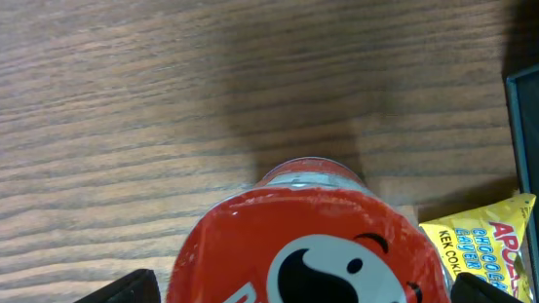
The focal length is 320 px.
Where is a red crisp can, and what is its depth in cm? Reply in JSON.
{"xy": [306, 273], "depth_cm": 7.0}
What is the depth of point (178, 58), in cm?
16.5
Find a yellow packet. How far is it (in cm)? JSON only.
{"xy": [476, 237], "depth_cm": 14.8}
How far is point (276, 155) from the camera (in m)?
0.168
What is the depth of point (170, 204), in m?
0.173
